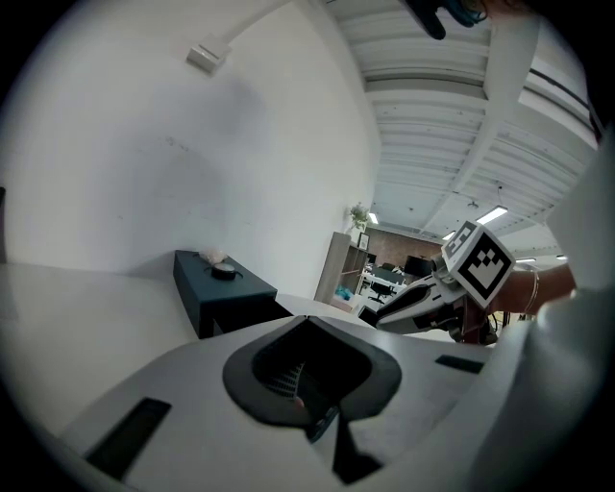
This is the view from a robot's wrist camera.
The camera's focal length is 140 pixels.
Measured from the camera, point (170, 258) is 27.7 centimetres away.
Between point (213, 271) and point (314, 293), the more distant from the lens is point (314, 293).
The distance from the camera to point (389, 232) is 435.9 centimetres.
The straight-line distance between point (213, 271) and point (424, 282) is 35.8 centimetres.
